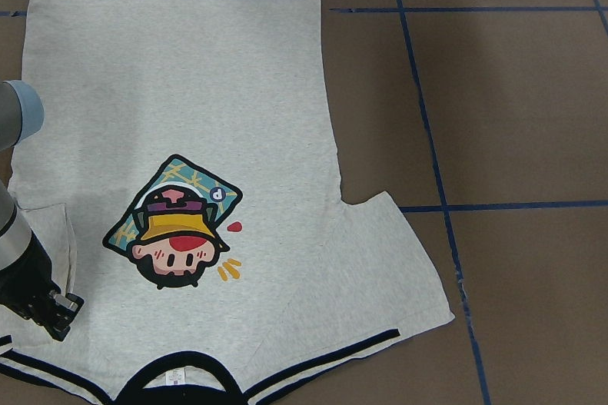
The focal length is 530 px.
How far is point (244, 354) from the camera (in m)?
0.748
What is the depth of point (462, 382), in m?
0.746
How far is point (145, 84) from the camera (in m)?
0.925
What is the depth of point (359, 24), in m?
1.009
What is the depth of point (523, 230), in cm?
84.8
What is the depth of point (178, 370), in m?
0.733
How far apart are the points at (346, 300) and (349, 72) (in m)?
0.403
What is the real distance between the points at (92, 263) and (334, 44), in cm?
56.9
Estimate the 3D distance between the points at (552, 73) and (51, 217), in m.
0.914
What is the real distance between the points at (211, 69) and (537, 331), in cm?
65.5
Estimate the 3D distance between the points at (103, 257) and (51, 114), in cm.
26.6
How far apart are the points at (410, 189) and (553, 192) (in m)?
0.239
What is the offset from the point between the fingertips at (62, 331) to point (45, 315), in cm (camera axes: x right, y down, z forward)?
0.0, -4.1, -6.3
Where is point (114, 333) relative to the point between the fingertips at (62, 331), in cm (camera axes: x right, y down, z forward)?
5.6, 2.2, 5.8
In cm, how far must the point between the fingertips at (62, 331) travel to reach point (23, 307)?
8.8
